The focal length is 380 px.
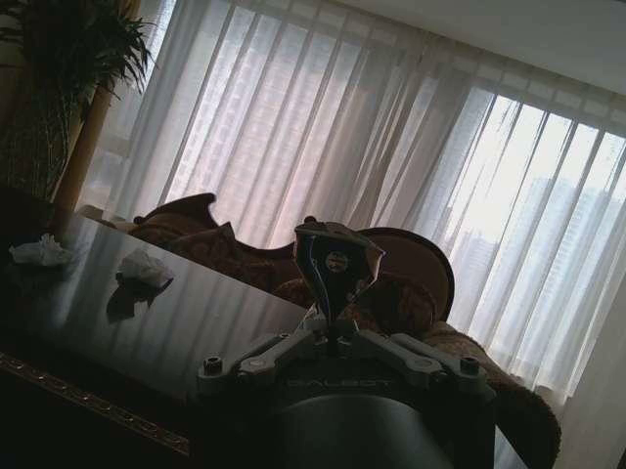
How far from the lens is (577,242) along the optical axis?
2.41 m

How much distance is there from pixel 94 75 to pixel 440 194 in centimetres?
213.7

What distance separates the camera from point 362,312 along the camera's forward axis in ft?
5.17

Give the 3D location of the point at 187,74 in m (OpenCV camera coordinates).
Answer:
(-0.836, -1.120, 2.623)

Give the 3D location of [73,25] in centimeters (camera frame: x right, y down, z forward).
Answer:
(-112.8, -101.7, 182.2)

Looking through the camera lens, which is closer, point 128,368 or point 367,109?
point 128,368

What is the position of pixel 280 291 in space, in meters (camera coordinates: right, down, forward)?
(-0.124, 0.239, 1.679)

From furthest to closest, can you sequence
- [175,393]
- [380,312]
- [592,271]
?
1. [592,271]
2. [380,312]
3. [175,393]

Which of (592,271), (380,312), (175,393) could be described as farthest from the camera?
(592,271)

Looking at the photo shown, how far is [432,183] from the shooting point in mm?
2507

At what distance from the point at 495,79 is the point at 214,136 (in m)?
1.88

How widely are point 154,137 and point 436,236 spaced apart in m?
2.04

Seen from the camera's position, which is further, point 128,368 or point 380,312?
point 380,312

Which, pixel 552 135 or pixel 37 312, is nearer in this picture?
pixel 37 312

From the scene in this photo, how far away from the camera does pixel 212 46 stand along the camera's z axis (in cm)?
260.1

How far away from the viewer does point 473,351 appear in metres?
1.37

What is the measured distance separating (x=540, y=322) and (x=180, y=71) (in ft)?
9.58

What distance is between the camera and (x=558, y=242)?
2413mm

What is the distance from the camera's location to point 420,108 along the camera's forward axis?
2.50m

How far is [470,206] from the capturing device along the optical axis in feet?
8.13

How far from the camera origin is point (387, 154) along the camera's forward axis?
2.50 m

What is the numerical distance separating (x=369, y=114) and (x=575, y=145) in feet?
4.32

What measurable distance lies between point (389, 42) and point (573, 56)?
1043 millimetres
